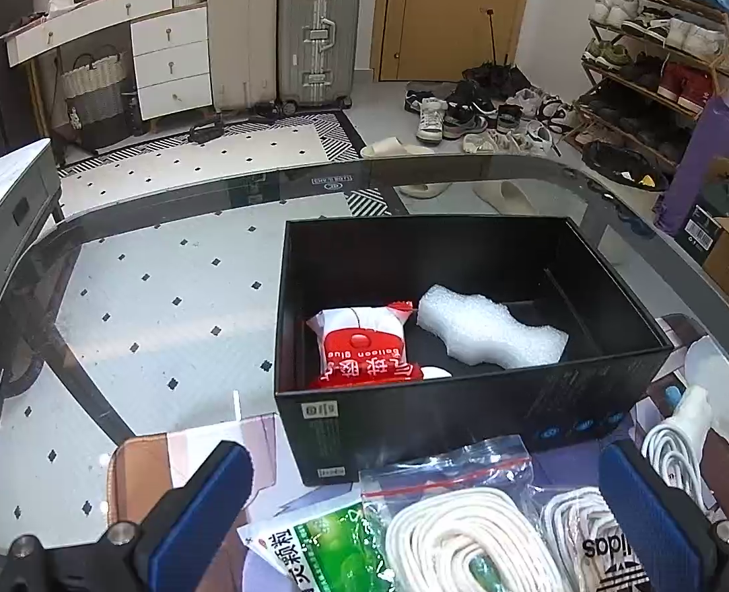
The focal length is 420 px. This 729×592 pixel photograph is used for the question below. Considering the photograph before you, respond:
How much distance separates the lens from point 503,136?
131.2 centimetres

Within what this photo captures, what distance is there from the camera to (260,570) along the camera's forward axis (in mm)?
152

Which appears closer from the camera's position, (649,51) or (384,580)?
(384,580)

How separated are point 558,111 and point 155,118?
1925 mm

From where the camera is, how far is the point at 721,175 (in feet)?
3.252

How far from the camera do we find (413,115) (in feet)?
5.833

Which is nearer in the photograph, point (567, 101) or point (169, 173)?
point (169, 173)

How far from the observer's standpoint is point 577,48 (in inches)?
67.35

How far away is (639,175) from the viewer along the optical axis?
925 millimetres

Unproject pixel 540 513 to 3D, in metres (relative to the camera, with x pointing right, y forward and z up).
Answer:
(0.069, 0.140, -0.089)

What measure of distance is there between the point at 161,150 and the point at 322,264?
164.5cm

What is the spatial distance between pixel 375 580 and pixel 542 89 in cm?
255.0

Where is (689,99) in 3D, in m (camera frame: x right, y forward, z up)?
(1.105, 1.002, 0.736)

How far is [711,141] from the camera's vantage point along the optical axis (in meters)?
0.937

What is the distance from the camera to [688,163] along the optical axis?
104.8 centimetres

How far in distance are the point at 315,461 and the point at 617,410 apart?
0.502 feet

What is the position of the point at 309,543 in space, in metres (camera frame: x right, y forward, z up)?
(-0.027, 0.153, -0.104)

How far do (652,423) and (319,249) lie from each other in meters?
0.232

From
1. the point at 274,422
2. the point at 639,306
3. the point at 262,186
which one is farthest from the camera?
the point at 262,186

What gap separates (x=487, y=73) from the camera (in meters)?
2.036

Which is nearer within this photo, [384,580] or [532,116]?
[384,580]

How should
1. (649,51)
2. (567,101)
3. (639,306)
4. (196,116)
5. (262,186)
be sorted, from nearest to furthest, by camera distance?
(639,306) → (262,186) → (649,51) → (196,116) → (567,101)

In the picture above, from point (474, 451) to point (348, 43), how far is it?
1845 millimetres
